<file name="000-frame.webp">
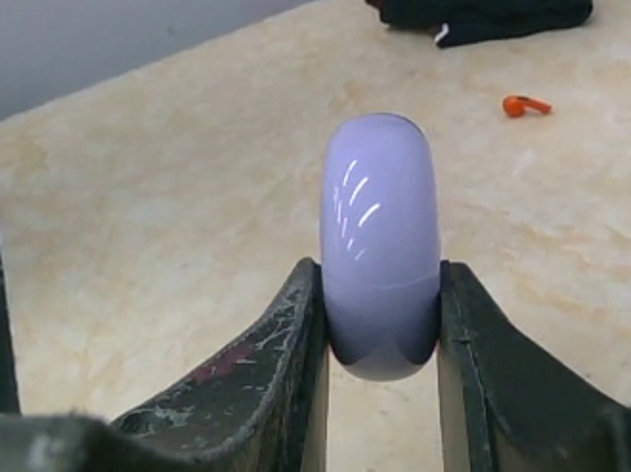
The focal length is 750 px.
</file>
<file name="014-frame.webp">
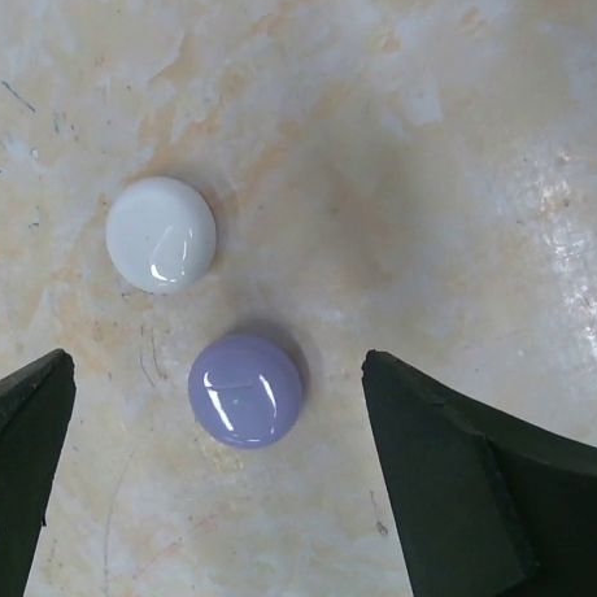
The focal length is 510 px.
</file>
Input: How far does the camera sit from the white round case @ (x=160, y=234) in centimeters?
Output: 20.7
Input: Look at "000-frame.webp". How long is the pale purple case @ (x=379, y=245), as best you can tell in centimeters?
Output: 4.6
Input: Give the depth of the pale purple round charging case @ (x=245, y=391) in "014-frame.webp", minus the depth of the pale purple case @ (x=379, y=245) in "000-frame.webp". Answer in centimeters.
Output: 8.8
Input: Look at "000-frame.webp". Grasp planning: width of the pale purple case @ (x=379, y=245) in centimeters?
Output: 2.0
